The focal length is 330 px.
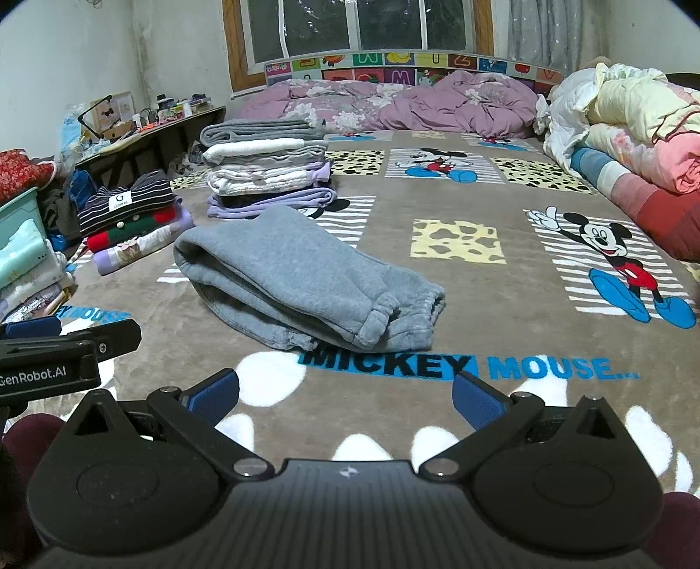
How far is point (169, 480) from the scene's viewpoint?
0.153 feet

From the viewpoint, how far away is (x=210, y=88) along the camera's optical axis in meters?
1.60

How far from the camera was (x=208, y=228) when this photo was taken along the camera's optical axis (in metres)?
0.31

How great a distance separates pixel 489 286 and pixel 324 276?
0.705 feet

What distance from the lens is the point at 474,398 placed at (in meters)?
0.11

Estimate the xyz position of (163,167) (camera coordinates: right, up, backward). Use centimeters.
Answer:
(-126.2, 88.5, -186.7)

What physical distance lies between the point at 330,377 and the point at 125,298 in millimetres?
357

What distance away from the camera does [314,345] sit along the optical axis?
0.31 meters

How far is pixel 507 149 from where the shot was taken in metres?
0.99

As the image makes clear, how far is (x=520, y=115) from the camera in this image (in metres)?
1.11

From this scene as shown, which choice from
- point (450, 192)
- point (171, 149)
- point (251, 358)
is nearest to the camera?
point (251, 358)

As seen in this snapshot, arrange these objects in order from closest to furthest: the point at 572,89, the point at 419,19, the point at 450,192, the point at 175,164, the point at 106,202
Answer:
the point at 106,202 → the point at 450,192 → the point at 572,89 → the point at 419,19 → the point at 175,164

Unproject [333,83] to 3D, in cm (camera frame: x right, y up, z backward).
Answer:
(-7.0, 110.1, -143.3)

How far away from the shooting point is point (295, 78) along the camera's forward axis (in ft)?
4.93

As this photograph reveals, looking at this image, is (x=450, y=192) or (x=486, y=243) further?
(x=450, y=192)

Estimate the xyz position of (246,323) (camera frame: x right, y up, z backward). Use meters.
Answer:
(-0.105, -0.029, -0.333)

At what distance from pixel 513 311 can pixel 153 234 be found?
602 millimetres

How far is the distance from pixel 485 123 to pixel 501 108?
12.9cm

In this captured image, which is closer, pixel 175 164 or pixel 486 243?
pixel 486 243

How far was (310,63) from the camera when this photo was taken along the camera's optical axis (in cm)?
144.7

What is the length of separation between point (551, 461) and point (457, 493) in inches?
0.87

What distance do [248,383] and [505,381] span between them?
24.2 centimetres

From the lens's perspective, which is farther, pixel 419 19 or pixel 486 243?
pixel 419 19
